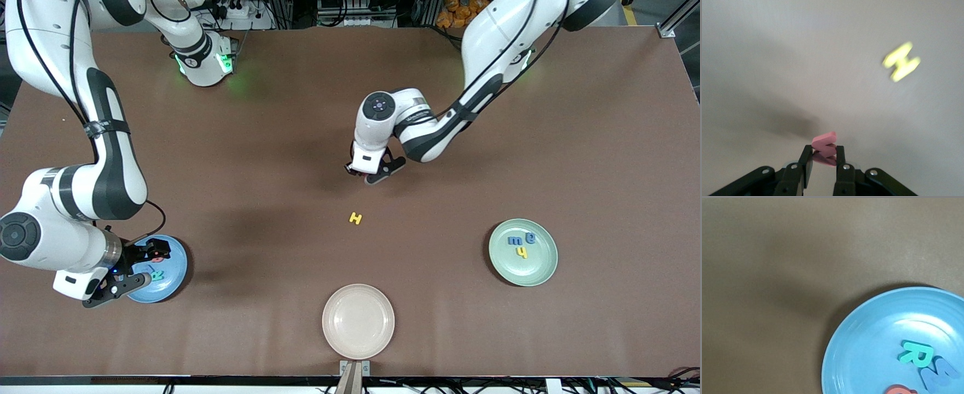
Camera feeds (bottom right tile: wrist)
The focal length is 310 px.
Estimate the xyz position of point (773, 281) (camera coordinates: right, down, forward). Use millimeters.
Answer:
(-65, -16, 335)

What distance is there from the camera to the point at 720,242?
1.089ft

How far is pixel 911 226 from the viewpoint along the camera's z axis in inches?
12.49

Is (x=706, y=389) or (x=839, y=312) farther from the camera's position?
(x=706, y=389)

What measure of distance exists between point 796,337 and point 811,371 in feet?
0.139

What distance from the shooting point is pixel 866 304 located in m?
0.304

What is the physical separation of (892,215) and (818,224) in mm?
79

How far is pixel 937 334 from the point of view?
327 mm

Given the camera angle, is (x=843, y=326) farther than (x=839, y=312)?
No

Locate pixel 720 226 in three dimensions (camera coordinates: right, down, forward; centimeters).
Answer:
(-11.9, -7.4, 33.0)

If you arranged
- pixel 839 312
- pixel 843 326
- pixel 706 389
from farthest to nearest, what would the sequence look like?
1. pixel 706 389
2. pixel 839 312
3. pixel 843 326

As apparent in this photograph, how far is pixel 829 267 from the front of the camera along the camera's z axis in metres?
0.329

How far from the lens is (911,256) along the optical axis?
1.055 feet

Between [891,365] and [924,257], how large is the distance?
0.123 meters

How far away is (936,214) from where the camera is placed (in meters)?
0.314

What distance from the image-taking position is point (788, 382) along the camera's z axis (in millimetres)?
350

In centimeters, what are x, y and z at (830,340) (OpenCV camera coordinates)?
(-0.2, 4.6, 31.3)

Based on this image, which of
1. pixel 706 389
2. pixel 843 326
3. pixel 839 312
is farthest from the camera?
pixel 706 389

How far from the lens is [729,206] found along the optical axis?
1.069ft

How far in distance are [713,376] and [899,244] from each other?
0.843 ft

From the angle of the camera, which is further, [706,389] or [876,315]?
[706,389]

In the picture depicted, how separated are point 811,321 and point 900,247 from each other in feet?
0.413

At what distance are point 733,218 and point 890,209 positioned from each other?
0.545 feet
